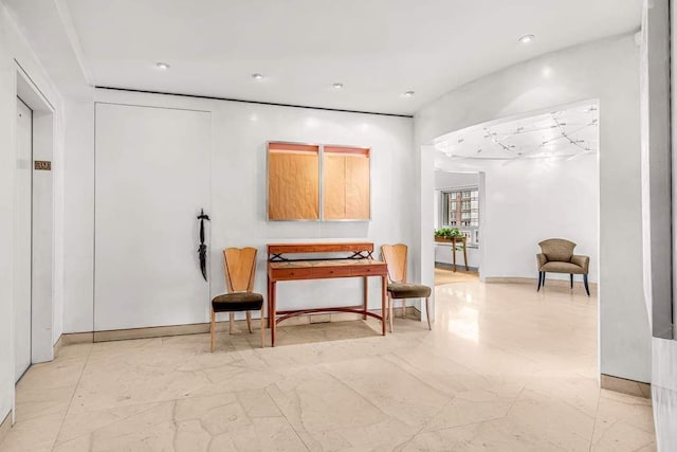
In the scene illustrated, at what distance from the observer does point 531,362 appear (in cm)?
366

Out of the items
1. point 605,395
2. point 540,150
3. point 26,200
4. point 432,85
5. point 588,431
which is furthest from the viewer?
point 540,150

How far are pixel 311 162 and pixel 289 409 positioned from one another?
2.99 m

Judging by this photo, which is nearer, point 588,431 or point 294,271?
point 588,431

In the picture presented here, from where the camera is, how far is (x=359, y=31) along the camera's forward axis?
3.12 meters

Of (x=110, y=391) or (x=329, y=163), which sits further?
(x=329, y=163)

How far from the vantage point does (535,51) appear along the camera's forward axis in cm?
342

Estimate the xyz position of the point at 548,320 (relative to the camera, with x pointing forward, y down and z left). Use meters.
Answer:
(5.21, 1.22, -2.73)

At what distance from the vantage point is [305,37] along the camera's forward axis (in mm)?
3219

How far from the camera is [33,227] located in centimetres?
369

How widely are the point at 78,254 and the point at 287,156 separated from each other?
2.49 meters

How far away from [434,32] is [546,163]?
19.4 feet

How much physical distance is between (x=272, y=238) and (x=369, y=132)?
187 centimetres

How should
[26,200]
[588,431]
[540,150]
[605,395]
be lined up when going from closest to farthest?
[588,431], [605,395], [26,200], [540,150]

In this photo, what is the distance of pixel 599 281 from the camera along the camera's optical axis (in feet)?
10.4

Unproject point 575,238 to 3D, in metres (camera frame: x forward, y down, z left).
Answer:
(7.68, 0.24, -4.54)

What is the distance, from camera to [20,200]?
3457 mm

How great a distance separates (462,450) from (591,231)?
6737 millimetres

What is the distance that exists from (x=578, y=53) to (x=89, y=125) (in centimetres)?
470

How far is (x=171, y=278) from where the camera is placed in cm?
451

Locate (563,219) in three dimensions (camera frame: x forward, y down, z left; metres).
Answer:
(7.82, -0.12, -4.38)

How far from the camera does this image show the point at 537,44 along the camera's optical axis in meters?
3.30

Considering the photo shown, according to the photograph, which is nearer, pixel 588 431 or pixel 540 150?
pixel 588 431
